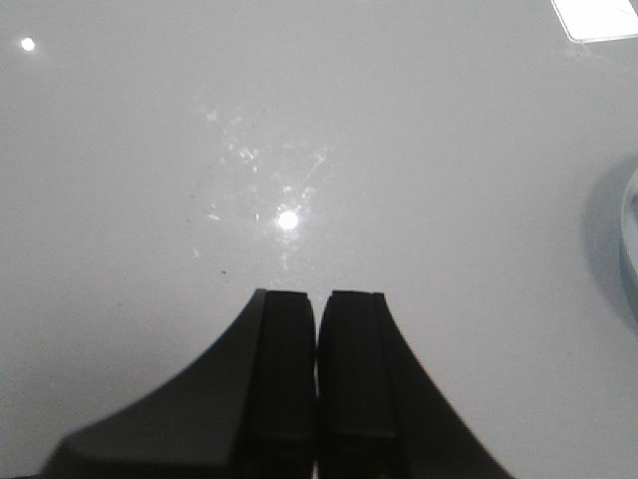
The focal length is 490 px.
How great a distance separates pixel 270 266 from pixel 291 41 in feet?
0.759

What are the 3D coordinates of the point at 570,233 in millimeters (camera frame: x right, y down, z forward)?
(176, 11, 346)

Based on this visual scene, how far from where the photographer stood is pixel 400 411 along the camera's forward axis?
0.250ft

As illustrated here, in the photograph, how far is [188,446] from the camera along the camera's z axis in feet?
0.207

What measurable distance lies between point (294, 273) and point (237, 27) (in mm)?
267

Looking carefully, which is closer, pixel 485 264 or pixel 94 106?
pixel 485 264

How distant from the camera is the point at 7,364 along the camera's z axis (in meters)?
0.322

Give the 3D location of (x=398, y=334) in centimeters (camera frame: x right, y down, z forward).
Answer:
(1.6, 2.4, 10.0)

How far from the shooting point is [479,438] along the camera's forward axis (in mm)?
284

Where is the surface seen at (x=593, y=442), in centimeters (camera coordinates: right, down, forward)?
(15.6, 12.8, 28.0)

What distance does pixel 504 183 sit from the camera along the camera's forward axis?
0.370 meters

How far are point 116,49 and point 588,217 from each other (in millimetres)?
435

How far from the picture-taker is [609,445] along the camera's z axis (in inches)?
10.96

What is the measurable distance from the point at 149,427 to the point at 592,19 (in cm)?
51.7

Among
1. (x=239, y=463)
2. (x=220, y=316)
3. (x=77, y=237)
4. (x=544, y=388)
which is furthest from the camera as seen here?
(x=77, y=237)

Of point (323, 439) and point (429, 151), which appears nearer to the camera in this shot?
point (323, 439)

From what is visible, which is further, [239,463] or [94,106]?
[94,106]

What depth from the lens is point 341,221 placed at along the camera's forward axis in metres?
0.361

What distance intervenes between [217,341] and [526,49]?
0.437m

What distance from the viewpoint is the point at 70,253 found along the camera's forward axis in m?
0.360

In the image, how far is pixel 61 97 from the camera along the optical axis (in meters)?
0.444

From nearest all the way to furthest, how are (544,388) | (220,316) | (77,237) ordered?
(544,388)
(220,316)
(77,237)

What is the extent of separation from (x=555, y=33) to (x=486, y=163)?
0.164 meters
